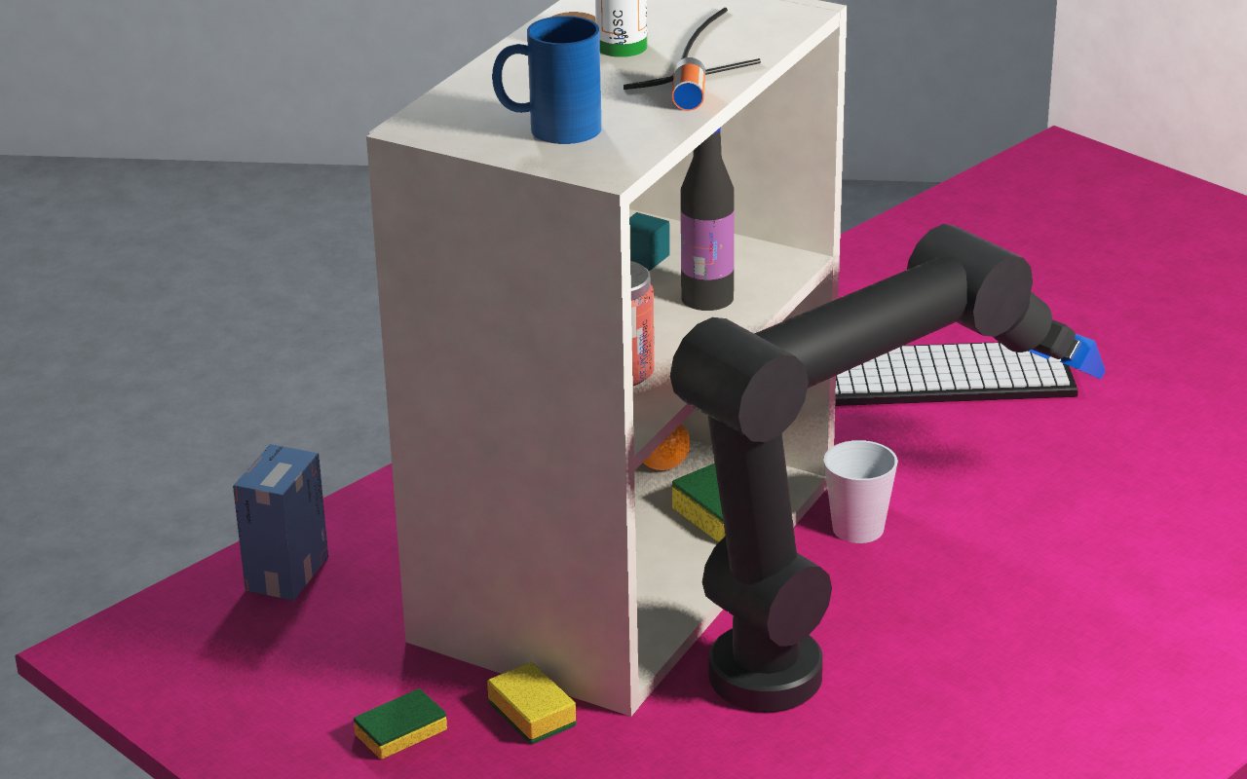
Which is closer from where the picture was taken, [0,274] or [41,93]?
[0,274]

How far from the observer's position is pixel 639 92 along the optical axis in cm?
263.8

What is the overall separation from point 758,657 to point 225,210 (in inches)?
125.67

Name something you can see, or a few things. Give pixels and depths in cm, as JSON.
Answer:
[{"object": "block", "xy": [649, 240], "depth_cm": 293.0}, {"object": "bottle", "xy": [707, 230], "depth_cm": 281.4}]

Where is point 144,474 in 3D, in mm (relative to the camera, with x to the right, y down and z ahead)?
(-901, 160, 4764)

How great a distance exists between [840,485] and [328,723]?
0.672 meters

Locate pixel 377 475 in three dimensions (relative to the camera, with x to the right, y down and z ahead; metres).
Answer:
(-0.310, 0.109, 3.186)

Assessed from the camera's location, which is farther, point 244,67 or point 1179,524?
point 244,67

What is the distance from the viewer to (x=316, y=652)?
2.872 m

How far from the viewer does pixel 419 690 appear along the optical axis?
9.085 feet

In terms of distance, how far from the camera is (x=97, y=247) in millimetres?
5552

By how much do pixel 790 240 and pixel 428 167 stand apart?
23.71 inches

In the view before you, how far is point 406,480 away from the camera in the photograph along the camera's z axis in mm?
2762

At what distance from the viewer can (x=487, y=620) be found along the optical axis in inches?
110.38

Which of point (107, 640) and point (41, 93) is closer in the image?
point (107, 640)

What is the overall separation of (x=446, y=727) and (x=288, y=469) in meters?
0.382

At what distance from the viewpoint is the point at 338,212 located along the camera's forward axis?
5675 mm

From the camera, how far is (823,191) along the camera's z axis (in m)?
2.935
